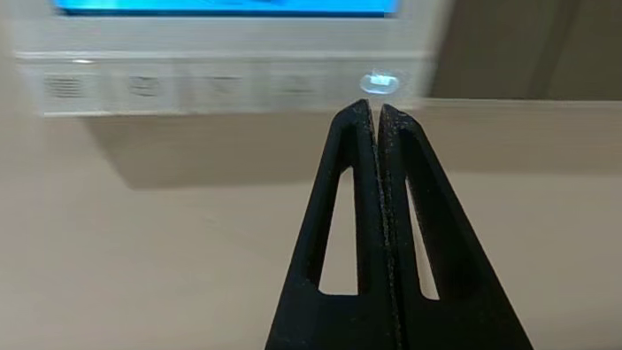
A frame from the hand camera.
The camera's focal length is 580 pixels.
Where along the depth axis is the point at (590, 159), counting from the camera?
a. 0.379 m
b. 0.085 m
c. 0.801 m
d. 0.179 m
d

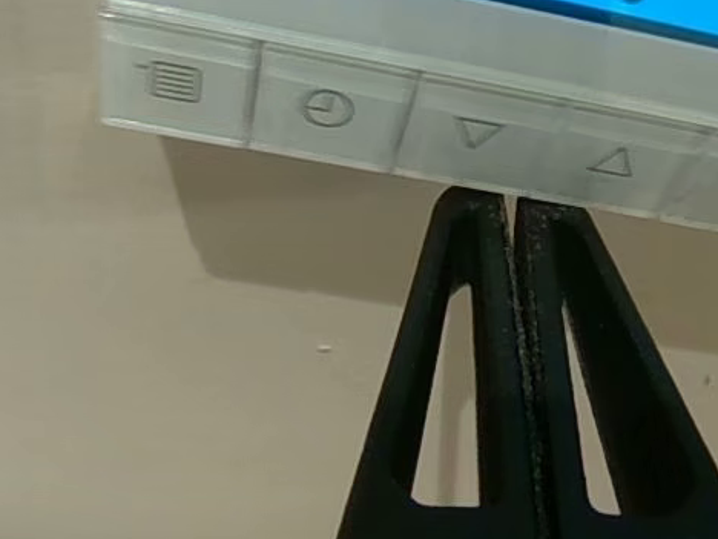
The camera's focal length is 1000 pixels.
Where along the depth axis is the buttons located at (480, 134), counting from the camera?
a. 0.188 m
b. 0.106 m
b

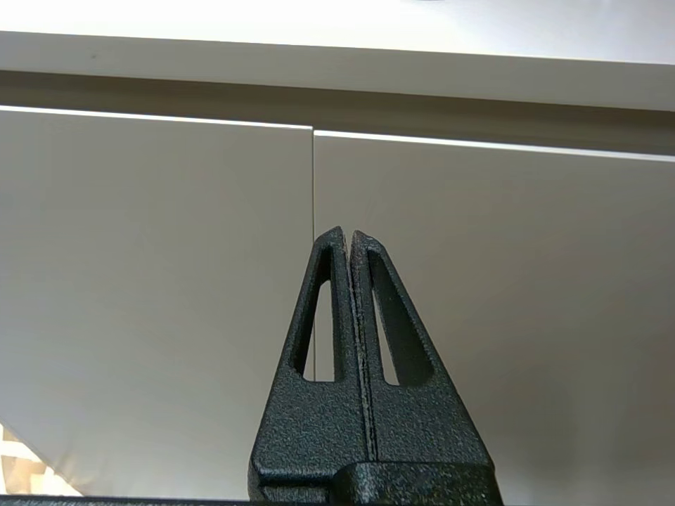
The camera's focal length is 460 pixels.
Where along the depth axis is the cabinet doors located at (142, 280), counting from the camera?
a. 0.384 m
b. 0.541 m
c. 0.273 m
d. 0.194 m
a

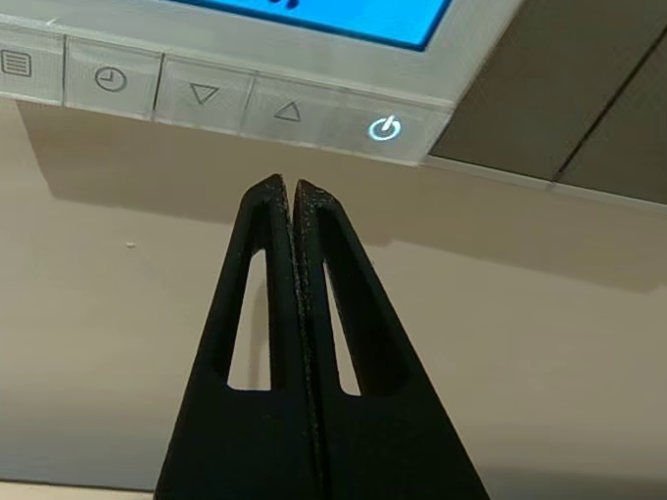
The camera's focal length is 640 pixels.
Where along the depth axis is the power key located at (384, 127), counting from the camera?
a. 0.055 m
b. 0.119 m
b

